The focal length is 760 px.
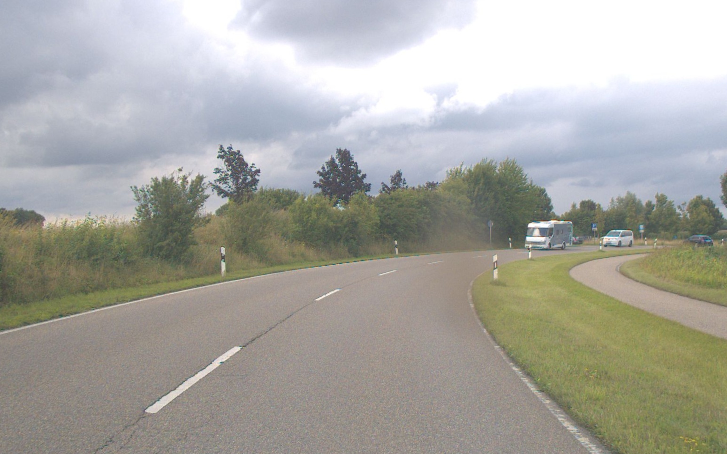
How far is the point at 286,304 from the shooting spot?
16970 millimetres

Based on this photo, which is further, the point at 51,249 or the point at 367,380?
the point at 51,249

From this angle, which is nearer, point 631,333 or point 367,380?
point 367,380

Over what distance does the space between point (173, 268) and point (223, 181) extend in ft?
76.8

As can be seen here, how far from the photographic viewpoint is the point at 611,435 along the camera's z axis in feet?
19.0

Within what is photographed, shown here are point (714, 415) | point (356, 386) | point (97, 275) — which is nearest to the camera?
point (714, 415)

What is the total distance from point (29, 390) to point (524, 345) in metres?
6.16

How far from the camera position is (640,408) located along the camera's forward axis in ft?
21.8

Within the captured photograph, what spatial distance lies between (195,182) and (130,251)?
544 cm

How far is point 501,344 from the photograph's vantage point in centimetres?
1114

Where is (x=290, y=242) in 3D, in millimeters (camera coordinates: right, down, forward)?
(-3867, 793, 40272)

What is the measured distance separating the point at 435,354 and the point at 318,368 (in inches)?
74.2

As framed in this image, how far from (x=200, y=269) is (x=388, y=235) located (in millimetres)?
27214

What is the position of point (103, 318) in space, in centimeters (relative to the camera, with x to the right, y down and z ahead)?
(-460, 155, 1346)

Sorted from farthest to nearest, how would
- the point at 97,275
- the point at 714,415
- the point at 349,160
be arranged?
the point at 349,160
the point at 97,275
the point at 714,415

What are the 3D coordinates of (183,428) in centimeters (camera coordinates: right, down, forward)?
(-141, 151, 593)

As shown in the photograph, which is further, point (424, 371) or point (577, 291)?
point (577, 291)

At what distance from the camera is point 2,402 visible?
267 inches

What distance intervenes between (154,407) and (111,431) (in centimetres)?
82

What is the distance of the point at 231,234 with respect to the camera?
3610 centimetres

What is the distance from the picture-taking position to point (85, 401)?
6959 mm

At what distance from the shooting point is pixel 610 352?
10.3m

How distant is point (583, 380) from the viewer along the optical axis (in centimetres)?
778
